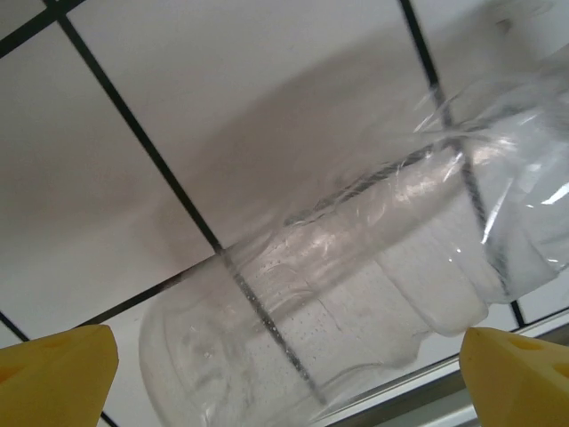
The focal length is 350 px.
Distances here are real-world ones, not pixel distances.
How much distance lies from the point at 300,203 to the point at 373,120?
4.0cm

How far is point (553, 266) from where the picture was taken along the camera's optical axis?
0.148 m

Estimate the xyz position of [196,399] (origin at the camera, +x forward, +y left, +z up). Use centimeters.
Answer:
(17.1, 4.2, -9.0)

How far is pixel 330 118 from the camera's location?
0.407ft

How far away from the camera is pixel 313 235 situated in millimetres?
140

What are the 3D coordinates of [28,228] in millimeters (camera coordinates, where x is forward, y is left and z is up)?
(136, 100, -5)

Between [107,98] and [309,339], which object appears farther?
[309,339]

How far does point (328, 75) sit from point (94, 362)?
4.29 inches

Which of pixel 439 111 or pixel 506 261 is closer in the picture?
pixel 439 111

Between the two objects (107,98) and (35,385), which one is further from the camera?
(107,98)

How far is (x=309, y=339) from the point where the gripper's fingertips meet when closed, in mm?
70

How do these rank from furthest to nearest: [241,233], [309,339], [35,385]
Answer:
[309,339] > [241,233] > [35,385]

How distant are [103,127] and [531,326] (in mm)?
198

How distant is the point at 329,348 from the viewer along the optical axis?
0.528 ft

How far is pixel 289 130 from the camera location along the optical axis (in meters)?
0.125

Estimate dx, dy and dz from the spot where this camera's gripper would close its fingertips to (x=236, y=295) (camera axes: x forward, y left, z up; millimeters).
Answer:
(56, 21, 0)

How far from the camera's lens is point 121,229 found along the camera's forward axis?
0.451ft

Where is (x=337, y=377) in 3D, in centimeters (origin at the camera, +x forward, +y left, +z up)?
(16.8, -2.6, -7.8)

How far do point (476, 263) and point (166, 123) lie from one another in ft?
0.445

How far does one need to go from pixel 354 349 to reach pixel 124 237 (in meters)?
0.112

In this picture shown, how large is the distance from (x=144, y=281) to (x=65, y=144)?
2.38 inches

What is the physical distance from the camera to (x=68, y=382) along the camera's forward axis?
76mm

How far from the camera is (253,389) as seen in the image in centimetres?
16.9

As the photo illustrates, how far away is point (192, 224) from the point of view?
137mm

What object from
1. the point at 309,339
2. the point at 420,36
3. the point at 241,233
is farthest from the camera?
the point at 309,339

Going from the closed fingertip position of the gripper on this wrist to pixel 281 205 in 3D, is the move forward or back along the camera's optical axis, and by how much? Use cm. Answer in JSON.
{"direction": "forward", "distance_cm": 4.1}

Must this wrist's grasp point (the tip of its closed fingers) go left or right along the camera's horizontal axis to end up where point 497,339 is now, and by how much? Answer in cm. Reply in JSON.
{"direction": "right", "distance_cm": 4.8}
